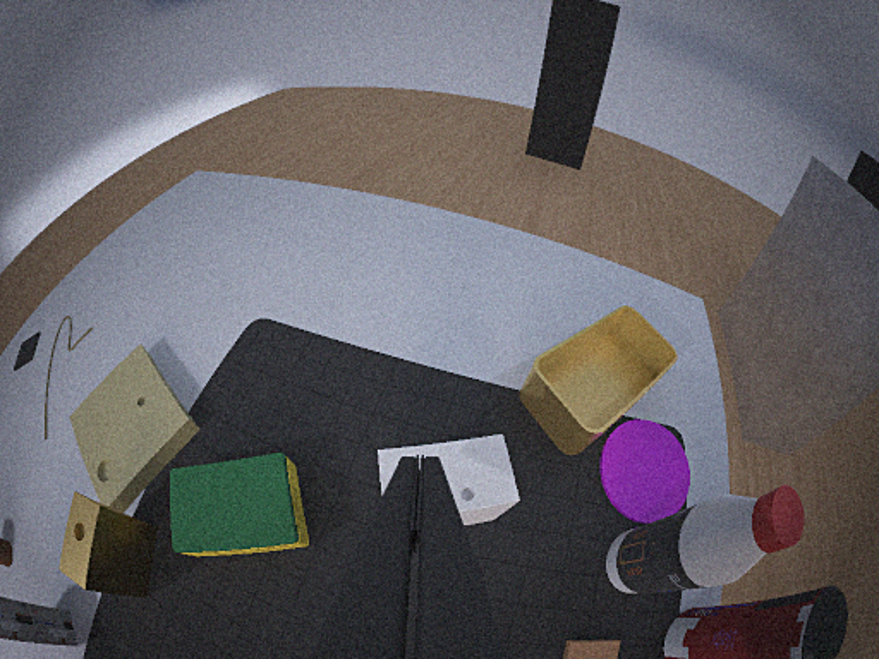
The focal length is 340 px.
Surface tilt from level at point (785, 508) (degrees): 0 degrees
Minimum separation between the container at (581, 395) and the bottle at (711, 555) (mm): 75 mm
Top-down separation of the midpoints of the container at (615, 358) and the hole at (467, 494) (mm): 168 mm
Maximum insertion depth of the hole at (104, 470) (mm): 7 mm
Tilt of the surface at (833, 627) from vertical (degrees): 90 degrees
